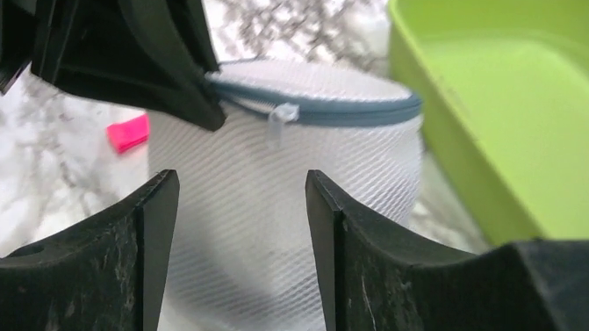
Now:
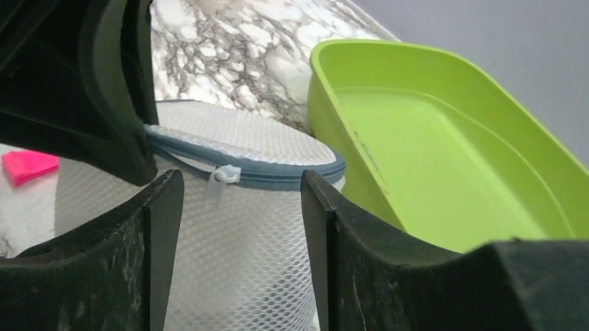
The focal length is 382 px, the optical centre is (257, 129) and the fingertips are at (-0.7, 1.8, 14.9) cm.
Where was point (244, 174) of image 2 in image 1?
[302, 112]
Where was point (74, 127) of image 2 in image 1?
[144, 81]
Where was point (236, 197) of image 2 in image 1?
[297, 136]
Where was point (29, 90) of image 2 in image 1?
[103, 51]
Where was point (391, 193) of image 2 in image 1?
[483, 139]
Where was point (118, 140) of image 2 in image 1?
[182, 89]
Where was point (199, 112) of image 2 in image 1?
[269, 67]
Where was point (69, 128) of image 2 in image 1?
[140, 82]
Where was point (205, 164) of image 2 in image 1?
[264, 106]
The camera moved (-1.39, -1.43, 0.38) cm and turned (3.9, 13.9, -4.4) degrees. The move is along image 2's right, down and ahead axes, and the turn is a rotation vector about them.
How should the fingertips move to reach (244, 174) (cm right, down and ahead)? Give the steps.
Match in image 1: (302, 112)
Lens distortion: small
With the camera's turn undone = (302, 112) rotated by (-3.9, -13.9, 4.4) degrees = (209, 138)
Parallax in y = 138 - 174 = -36 px
Pixels from centre = 138 - 129 = 9 px
Depth = (focal length * move down - pixels from centre * move ahead) / parallax = (382 * (-1.43) - 9 * 0.38) / (-36) = (-546.26 - 3.42) / (-36) = -549.68 / (-36) = 15.3 cm
Right of the camera = (x - centre x) * depth / focal length = (244 - 257) * 15.3 / 382 = -0.5 cm
Down from the camera = (y - centre y) * depth / focal length = (174 - 129) * 15.3 / 382 = 1.8 cm
Offset = (right, down, depth) - fingertips = (-0.5, 1.8, 15.3) - (-0.7, 1.8, 14.9) = (0.2, 0.0, 0.4) cm
Between the fingers? yes
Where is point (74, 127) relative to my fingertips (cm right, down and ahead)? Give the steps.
Match in image 1: (144, 81)
Lens distortion: small
With the camera's turn undone = (144, 81) rotated by (-3.9, -13.9, 4.4) degrees = (38, 90)
Parallax in y = 90 - 127 = -37 px
Pixels from centre = 90 - 129 = -39 px
Depth = (focal length * move down - pixels from centre * move ahead) / parallax = (382 * (-1.43) - (-39) * 0.38) / (-37) = (-546.26 - (-14.82)) / (-37) = -531.44 / (-37) = 14.4 cm
Right of the camera = (x - centre x) * depth / focal length = (74 - 257) * 14.4 / 382 = -6.9 cm
Down from the camera = (y - centre y) * depth / focal length = (127 - 129) * 14.4 / 382 = -0.1 cm
Offset = (right, down, depth) - fingertips = (-6.9, -0.1, 14.4) - (-0.7, 1.8, 14.9) = (-6.2, -1.9, -0.5) cm
Between the fingers? no
